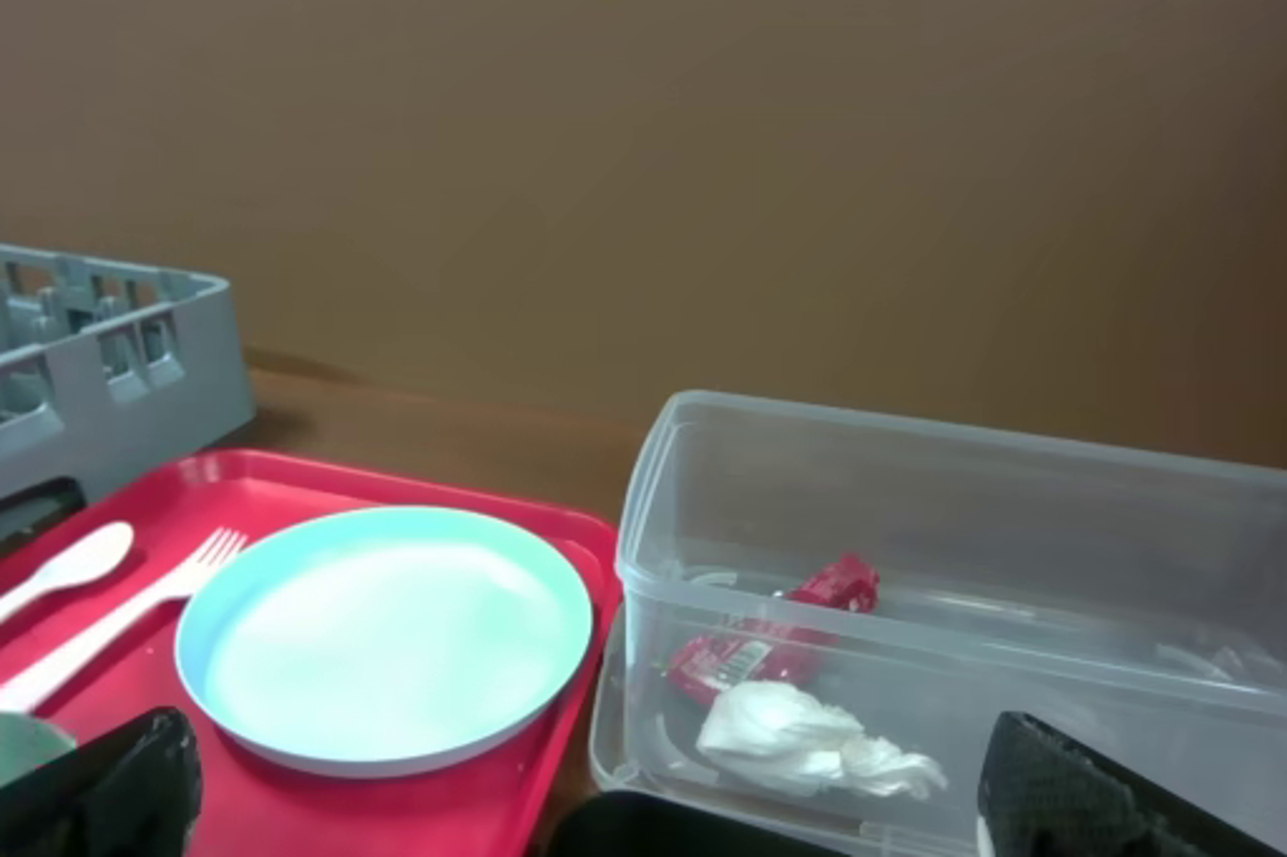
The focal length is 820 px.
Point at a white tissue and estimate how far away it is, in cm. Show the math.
Location: (780, 740)
Endpoints: (712, 706), (913, 798)
Apparent size = √((913 - 712)² + (798 - 706)²) = 221 px
True size ≈ 7.6 cm
Distance = focal length × true size / apparent size = 820 × 7.6 / 221 = 28.2 cm
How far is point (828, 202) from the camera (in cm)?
54.3
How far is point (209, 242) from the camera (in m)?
0.672
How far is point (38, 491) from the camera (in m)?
0.450
